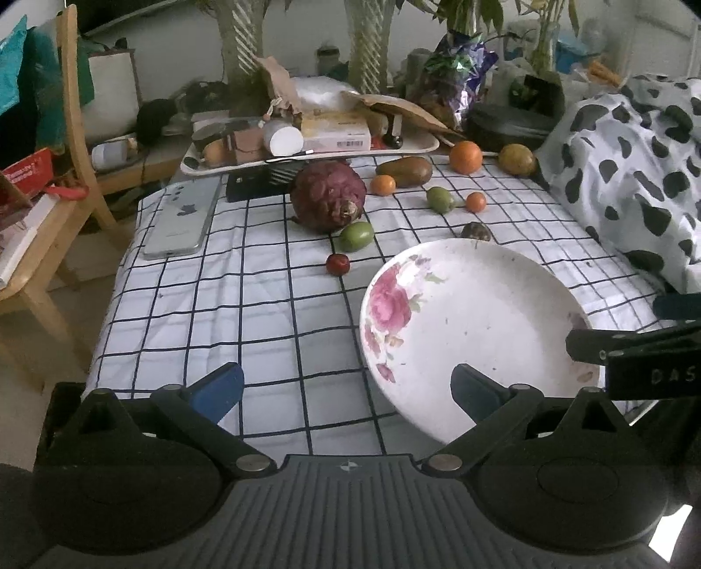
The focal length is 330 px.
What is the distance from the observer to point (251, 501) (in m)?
0.048

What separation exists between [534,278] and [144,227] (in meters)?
0.465

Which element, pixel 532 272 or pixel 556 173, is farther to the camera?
pixel 556 173

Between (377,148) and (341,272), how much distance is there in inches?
11.57

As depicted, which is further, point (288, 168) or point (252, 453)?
point (288, 168)

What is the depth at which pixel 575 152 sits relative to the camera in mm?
393

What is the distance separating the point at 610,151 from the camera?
38.1 centimetres

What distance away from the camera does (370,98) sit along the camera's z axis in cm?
43.0

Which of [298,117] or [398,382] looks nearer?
[398,382]

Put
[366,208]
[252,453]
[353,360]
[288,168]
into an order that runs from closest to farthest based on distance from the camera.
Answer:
[252,453] → [353,360] → [366,208] → [288,168]

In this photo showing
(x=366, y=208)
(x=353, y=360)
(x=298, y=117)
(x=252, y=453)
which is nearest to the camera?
(x=252, y=453)

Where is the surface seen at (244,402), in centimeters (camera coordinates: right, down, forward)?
(-7.5, 8.0, 21.7)

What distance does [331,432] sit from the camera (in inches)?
8.05

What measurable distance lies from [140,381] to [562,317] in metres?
0.367

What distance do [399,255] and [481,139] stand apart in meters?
0.371

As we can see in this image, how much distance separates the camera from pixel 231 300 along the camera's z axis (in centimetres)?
28.4

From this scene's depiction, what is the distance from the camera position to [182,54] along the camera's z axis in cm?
73.3

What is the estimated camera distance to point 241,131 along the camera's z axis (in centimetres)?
41.0

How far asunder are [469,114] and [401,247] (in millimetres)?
358

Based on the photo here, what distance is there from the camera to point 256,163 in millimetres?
435

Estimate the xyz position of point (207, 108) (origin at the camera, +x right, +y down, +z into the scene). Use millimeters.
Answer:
(-339, -443, 645)

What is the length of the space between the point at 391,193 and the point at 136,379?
1.155 feet

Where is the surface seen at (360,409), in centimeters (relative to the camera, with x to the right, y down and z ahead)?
(0.8, 8.2, 21.7)
